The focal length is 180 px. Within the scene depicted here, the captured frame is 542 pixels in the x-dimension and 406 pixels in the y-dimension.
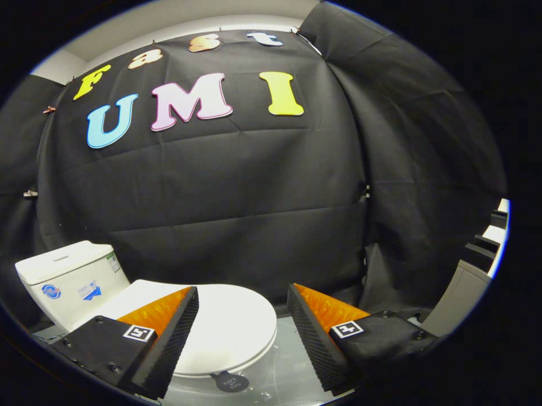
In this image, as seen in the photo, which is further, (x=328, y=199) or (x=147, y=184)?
(x=328, y=199)

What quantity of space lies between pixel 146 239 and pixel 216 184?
1.328 feet

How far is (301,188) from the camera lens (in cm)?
76.0

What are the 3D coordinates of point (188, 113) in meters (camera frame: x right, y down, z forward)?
(-0.336, -0.454, 0.651)

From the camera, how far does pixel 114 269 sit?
389mm

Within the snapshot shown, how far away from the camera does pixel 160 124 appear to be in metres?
0.627

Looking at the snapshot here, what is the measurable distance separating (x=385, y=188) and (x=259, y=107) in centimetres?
66.9

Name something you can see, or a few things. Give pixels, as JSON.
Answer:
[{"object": "dark round tag", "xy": [228, 382]}, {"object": "floor", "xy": [292, 366]}, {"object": "grey panel", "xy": [458, 296]}]

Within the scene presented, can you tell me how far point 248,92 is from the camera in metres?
0.695

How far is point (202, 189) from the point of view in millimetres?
683

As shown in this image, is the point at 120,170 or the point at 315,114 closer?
the point at 120,170

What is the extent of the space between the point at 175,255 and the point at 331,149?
33.79 inches

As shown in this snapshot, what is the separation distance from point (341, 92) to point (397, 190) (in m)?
0.612

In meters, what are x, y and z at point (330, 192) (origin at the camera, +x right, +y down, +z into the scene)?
(0.263, -0.056, 0.785)

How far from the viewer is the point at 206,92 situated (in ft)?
2.162

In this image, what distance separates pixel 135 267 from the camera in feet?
2.041

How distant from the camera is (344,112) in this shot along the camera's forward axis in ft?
2.486
